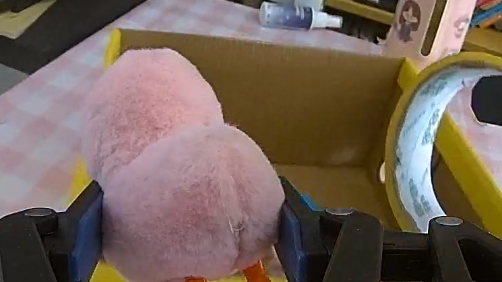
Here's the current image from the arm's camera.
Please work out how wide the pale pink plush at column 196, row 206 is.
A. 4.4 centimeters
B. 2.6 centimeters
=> A.
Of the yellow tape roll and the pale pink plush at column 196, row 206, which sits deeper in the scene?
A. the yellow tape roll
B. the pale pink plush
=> A.
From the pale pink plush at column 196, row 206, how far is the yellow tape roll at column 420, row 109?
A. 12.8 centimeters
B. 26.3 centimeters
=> A.
